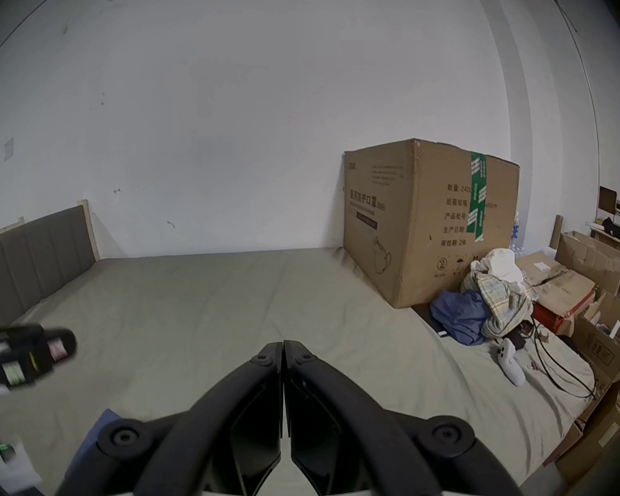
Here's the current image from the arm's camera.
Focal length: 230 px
Would the spot at pixel x=399, y=343 be farther from the viewpoint than the spot at pixel x=100, y=262?
(a) No
(b) Yes
a
200cm: is the spot at pixel x=199, y=133 farther than that from the camera?
(a) Yes
(b) No
b
Depth of the spot at pixel x=154, y=365 from the viewer?
(a) 118cm
(b) 40cm
(c) 69cm
(d) 23cm
b
Say how far the spot at pixel x=199, y=133 is from the spot at pixel x=100, y=262.
(a) 301cm
(b) 205cm
(c) 140cm
(d) 95cm
d
Estimate how far from the lens the spot at pixel x=157, y=139 is.
(a) 300cm
(b) 90cm
(c) 164cm
b
In terms of depth, which comes first from the camera: the spot at pixel x=325, y=280 or the spot at pixel x=472, y=338?
(a) the spot at pixel x=325, y=280
(b) the spot at pixel x=472, y=338
b
